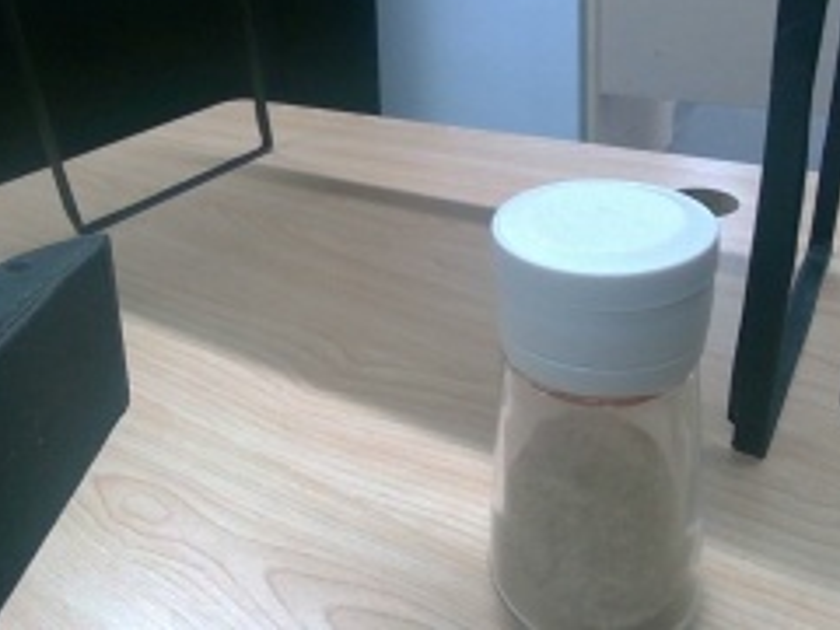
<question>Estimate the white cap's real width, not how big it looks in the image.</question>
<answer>~6.4 centimeters</answer>
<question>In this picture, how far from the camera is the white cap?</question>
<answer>~23.3 centimeters</answer>
